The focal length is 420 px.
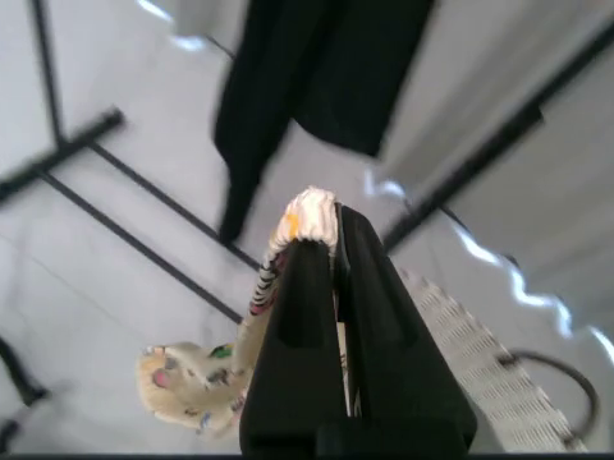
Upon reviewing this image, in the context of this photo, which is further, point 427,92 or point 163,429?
point 427,92

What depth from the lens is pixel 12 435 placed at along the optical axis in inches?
22.28

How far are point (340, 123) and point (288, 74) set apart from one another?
101 mm

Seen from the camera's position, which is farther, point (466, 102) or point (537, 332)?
point (537, 332)

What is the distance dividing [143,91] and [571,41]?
1.085m

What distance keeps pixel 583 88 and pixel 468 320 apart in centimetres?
66.7

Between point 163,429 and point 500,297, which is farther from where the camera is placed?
point 500,297

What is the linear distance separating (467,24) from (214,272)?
905 mm

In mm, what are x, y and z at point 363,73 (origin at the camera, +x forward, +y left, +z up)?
(300, -41, 113)

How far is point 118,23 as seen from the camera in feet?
4.255

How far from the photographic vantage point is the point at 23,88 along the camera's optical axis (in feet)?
3.461

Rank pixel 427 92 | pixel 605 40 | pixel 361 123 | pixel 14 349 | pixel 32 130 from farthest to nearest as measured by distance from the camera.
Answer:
pixel 427 92 → pixel 32 130 → pixel 14 349 → pixel 605 40 → pixel 361 123

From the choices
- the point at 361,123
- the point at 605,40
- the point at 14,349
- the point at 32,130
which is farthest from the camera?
the point at 32,130

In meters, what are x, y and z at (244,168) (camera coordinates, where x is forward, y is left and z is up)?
(0.531, 0.080, 0.080)

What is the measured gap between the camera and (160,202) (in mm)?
1045

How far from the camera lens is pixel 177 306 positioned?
3.063 ft

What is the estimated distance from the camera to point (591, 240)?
117.4 cm

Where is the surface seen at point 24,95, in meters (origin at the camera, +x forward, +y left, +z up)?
(1.048, 0.733, 0.351)

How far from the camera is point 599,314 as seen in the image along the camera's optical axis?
52.06 inches

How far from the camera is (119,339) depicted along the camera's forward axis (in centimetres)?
85.3

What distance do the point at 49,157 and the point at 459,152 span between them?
1.056 metres

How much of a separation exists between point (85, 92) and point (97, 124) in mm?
152

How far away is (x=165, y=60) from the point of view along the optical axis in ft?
4.247
